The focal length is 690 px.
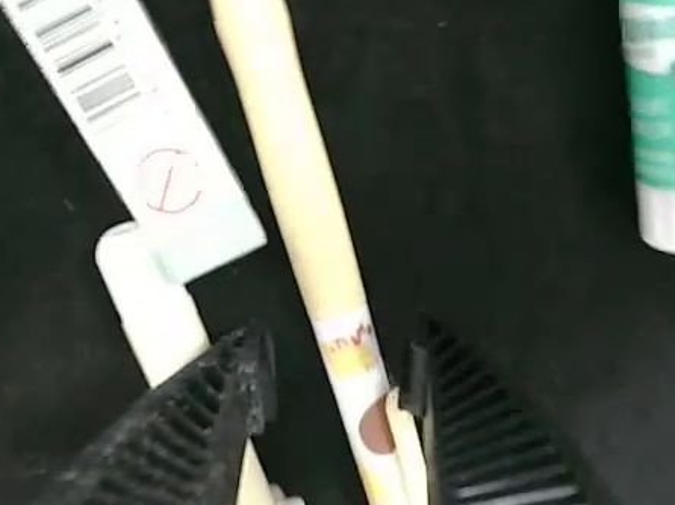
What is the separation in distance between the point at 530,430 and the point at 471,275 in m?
0.045

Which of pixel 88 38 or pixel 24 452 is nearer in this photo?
pixel 88 38

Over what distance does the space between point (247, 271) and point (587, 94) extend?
72 mm

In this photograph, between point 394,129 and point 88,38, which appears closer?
point 88,38

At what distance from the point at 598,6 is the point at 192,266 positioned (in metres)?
0.086

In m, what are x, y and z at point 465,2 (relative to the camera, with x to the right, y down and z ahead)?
(0.022, -0.044, 0.121)

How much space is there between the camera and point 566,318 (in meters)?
0.145

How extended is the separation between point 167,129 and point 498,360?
0.085 m

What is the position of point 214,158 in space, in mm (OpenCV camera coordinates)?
(-18, -14, 101)

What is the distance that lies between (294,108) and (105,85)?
0.031 m

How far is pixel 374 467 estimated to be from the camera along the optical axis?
0.136 meters

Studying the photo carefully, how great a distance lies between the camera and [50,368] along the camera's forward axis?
0.415ft

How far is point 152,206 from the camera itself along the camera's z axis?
4.02 inches

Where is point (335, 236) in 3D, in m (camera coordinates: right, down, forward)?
(0.000, -0.003, 0.121)

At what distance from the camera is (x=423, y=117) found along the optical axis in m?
0.126

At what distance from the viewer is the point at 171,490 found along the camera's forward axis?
3.64 inches

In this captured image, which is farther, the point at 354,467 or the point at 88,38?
the point at 354,467

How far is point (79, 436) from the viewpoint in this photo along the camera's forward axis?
13.2cm

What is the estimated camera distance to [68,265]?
0.121 meters

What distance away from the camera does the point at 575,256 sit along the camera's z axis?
0.141 m

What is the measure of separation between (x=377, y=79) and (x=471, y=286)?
46 millimetres
